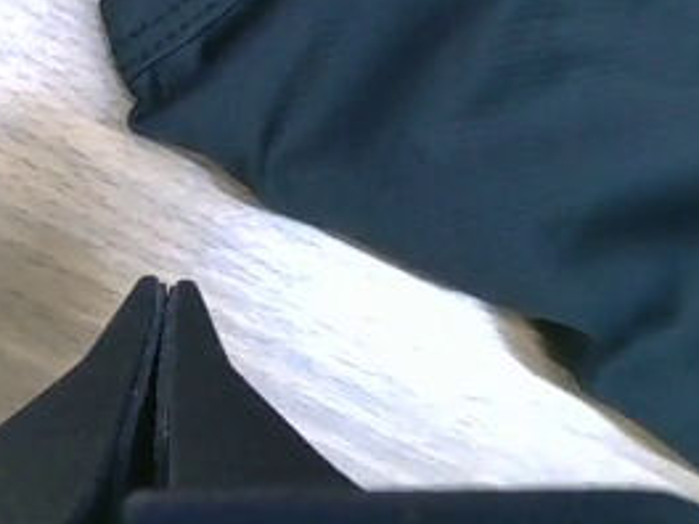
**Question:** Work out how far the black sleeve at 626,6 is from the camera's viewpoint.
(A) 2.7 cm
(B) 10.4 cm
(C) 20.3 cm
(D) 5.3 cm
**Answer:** C

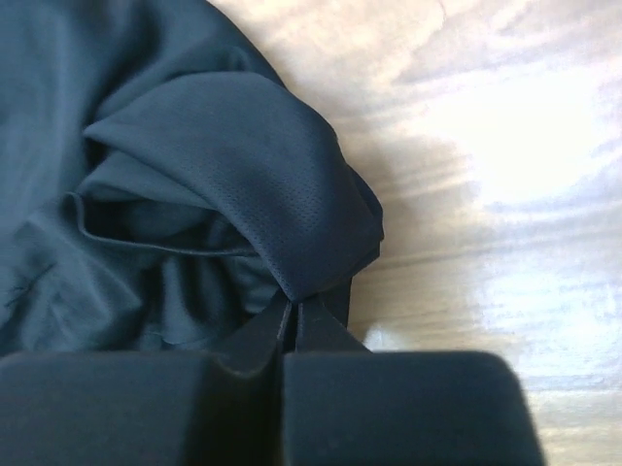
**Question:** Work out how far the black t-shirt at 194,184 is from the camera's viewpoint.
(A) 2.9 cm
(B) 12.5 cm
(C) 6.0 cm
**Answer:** B

